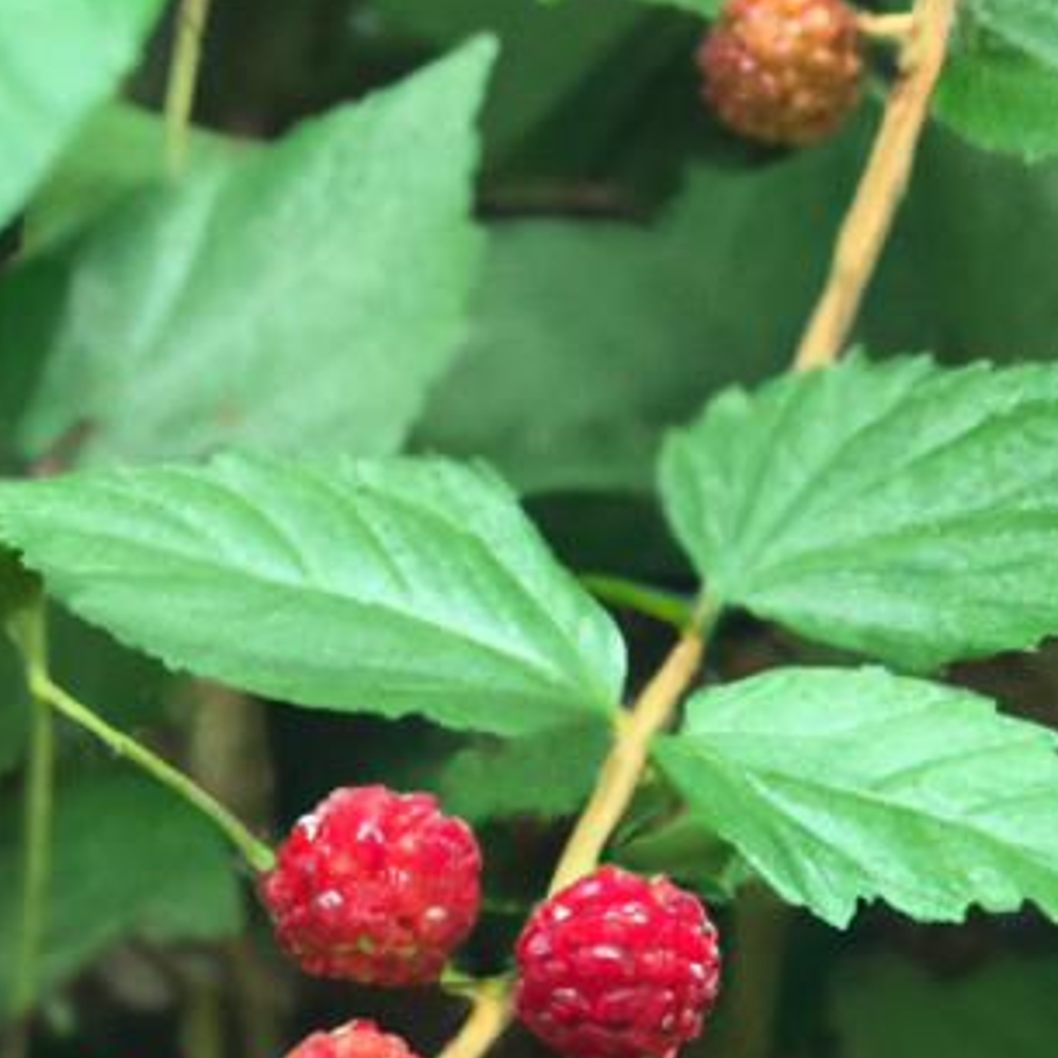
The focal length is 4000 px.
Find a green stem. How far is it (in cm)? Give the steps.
Pixel: (154, 768)
Edge pixels: (29, 671), (272, 862)
Size in pixels = sqrt((272 - 29)^2 + (862 - 671)^2) = 309 px
True size: about 2.1 cm
Distance from the camera = focal length * true size / size in pixels = 4000 * 2.1 / 309 = 27.2 cm
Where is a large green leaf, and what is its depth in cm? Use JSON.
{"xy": [327, 584], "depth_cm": 28.3}
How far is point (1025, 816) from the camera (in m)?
0.259
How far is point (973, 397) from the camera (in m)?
0.297
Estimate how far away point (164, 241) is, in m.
0.371
